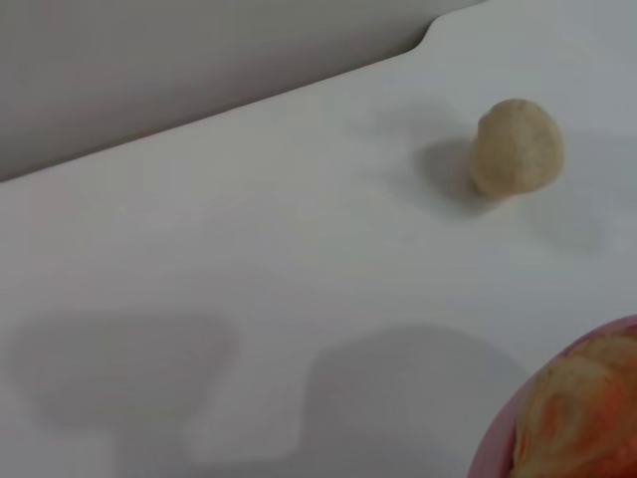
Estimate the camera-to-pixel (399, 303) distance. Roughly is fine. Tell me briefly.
Maybe 35 cm.
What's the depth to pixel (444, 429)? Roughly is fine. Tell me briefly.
Its depth is about 31 cm.
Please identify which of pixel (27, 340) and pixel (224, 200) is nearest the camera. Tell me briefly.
It's pixel (27, 340).
